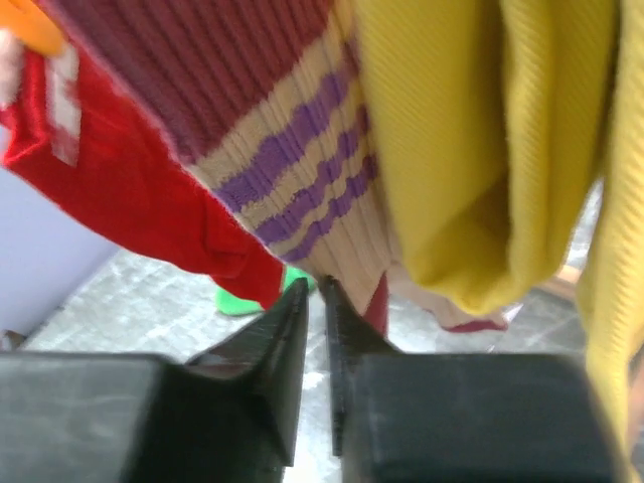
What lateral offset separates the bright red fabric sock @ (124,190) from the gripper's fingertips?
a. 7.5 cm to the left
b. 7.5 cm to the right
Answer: a.
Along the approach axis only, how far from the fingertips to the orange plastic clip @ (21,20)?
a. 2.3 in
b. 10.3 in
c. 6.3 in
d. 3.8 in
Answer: a.
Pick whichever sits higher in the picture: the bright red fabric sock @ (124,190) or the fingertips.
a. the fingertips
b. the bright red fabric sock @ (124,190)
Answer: b.
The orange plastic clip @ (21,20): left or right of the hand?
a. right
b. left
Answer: b.
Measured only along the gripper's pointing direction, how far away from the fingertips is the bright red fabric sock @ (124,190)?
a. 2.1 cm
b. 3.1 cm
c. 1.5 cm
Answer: b.
